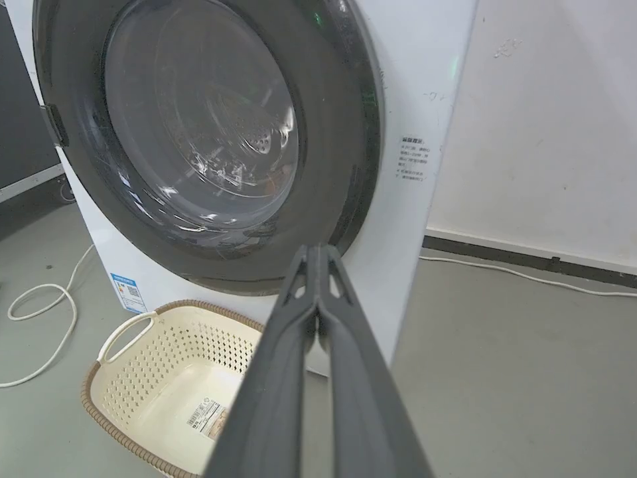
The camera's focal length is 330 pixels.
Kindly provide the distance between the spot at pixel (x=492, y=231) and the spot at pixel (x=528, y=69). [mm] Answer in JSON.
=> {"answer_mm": 416}
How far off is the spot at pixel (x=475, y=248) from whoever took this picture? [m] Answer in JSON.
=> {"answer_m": 0.967}
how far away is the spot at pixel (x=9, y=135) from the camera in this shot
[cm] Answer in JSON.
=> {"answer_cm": 94.5}
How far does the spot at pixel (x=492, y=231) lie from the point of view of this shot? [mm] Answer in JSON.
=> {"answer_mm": 926}
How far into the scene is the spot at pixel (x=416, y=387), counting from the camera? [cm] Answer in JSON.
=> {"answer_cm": 64.6}
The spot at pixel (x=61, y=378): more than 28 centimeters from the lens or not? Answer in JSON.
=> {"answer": true}
